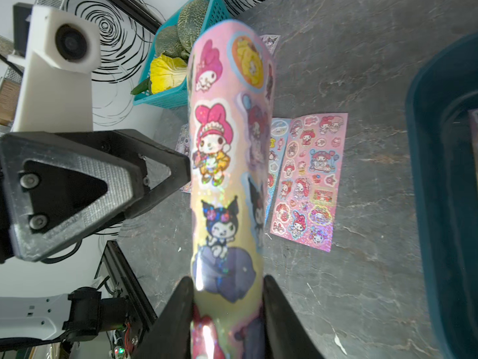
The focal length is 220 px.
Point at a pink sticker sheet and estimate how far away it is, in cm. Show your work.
Position in the image: (304, 210)
Opposite edges: (299, 242), (316, 114)
Apparent size = sqrt((316 - 299)**2 + (242 - 114)**2) = 129 px
Physical size ~ 16.9 cm
Depth = focal length * physical size / apparent size = 220 * 16.9 / 129 = 28.8 cm
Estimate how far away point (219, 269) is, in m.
0.08
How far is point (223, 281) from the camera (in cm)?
7.5
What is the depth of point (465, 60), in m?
0.18
